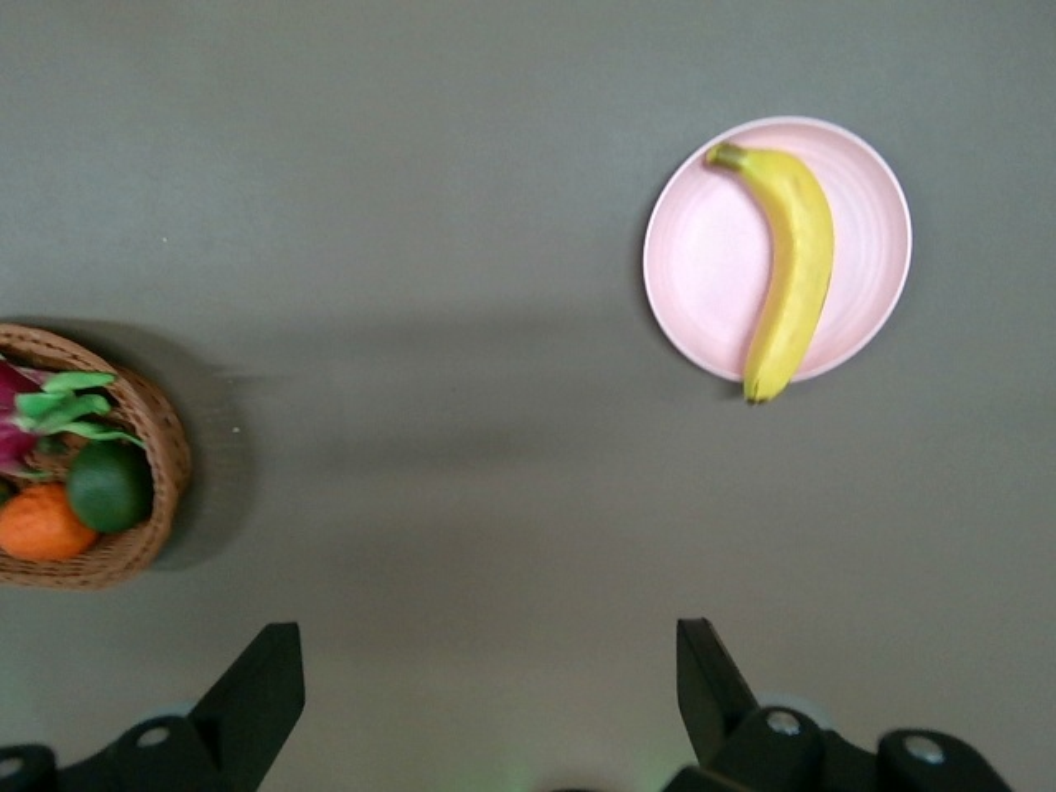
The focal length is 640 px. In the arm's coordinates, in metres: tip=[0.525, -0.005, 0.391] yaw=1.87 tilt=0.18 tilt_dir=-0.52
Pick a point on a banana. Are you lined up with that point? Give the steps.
Banana: at (782, 185)
Spot straight below the gripper: (576, 359)
Error right in the picture ≈ 0.148 m
Error up in the picture ≈ 0.134 m
Picture right, in the arm's axes = (cos(yaw), sin(yaw)) = (cos(1.87), sin(1.87)) = (-0.295, 0.956)
Picture up, in the arm's axes = (-sin(yaw), cos(yaw)) = (-0.956, -0.295)
Move = error right * picture right + error up * picture up = 0.148 * (-0.295, 0.956) + 0.134 * (-0.956, -0.295) = (-0.172, 0.102) m
New position = tip + move = (0.525, -0.005) + (-0.172, 0.102) = (0.353, 0.097) m
Length of the move = sqrt((-0.172)^2 + 0.102^2) = 0.200 m
Lined up (within 0.02 m)? 0.200 >= 0.02, so no
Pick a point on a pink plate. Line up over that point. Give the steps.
Pink plate: at (710, 235)
Spot straight below the gripper: (576, 359)
Error right in the picture ≈ 0.104 m
Error up in the picture ≈ 0.101 m
Picture right, in the arm's axes = (cos(yaw), sin(yaw)) = (cos(1.87), sin(1.87)) = (-0.295, 0.956)
Picture up, in the arm's axes = (-sin(yaw), cos(yaw)) = (-0.956, -0.295)
Move = error right * picture right + error up * picture up = 0.104 * (-0.295, 0.956) + 0.101 * (-0.956, -0.295) = (-0.127, 0.070) m
New position = tip + move = (0.525, -0.005) + (-0.127, 0.070) = (0.398, 0.065) m
Length of the move = sqrt((-0.127)^2 + 0.070^2) = 0.145 m
Lined up before the move (within 0.02 m)? 0.145 >= 0.02, so no
